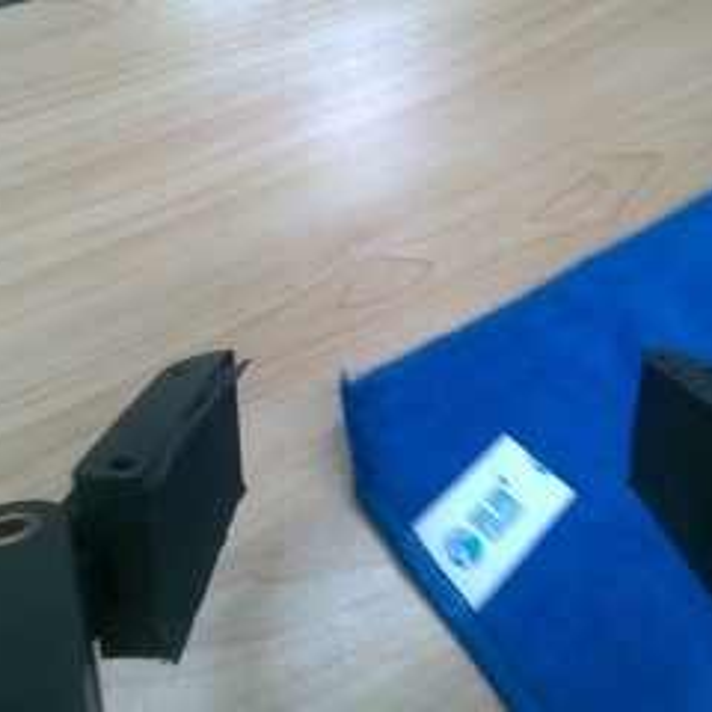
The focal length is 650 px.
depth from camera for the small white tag The camera is 0.143 m from the small white tag.
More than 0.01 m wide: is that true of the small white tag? yes
